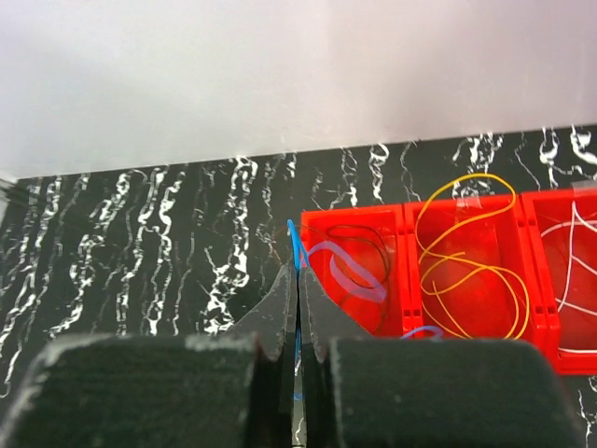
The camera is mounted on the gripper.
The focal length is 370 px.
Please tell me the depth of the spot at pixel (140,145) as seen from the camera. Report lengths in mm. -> 587 millimetres
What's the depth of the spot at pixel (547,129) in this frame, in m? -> 0.482 metres
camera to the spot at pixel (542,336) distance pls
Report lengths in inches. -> 13.4 inches
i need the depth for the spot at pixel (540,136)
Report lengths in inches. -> 19.0 inches
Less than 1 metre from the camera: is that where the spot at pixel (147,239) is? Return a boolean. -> true
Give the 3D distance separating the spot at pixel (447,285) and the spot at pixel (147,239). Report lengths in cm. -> 45.6 centimetres
